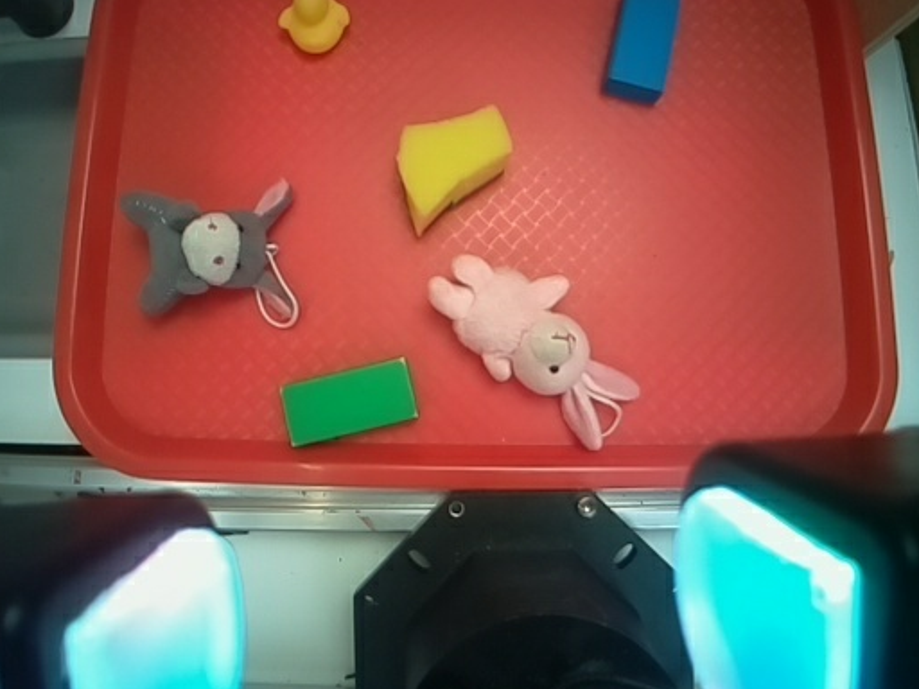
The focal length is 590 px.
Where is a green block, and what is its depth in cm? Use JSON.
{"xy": [349, 401], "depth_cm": 27.4}
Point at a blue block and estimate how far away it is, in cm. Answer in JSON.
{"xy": [641, 40], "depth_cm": 30.2}
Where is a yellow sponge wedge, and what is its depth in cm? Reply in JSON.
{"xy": [453, 165], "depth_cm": 27.4}
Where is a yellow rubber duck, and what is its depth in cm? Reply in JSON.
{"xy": [313, 17], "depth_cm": 29.7}
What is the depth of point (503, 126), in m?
0.277
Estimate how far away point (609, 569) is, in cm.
25.6
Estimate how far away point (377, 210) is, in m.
0.299
